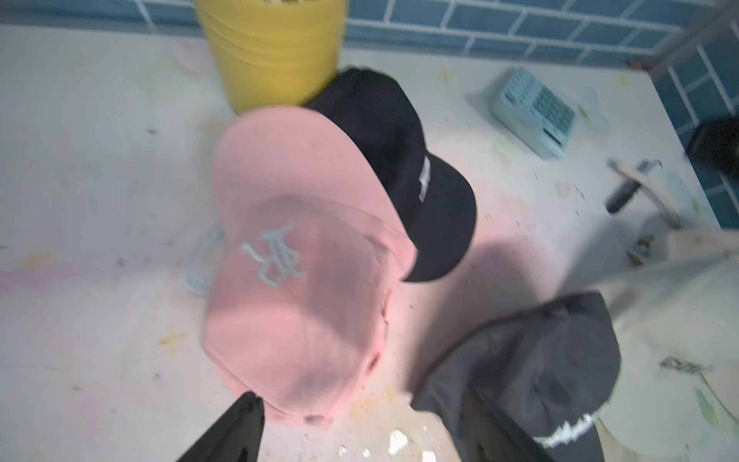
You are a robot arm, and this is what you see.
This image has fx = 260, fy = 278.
[INFO] forward reach from the fingertips to the calculator seen at <527, 108>: 35.7 centimeters
[INFO] jaw tip to the black cap seen at <363, 100> distance: 22.6 centimeters
[INFO] shift to point the fingers at the calculator seen at <527, 108>: right 24.2 centimeters; up 8.8 centimeters
